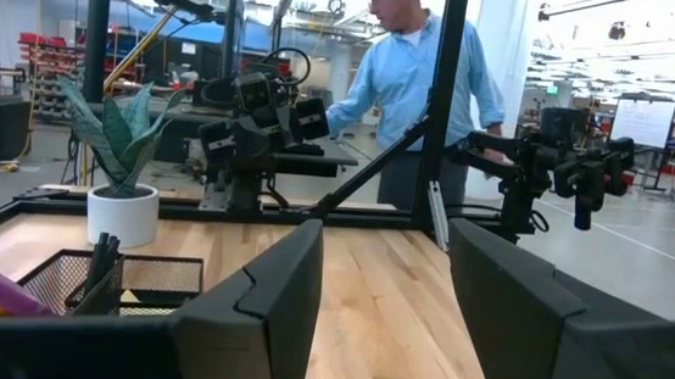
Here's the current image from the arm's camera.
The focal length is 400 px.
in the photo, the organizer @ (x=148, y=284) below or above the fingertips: Below.
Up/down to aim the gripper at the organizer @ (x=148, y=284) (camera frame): Down.
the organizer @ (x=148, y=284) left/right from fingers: 8.9 inches to the left.
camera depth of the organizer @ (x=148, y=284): 16.5 inches.
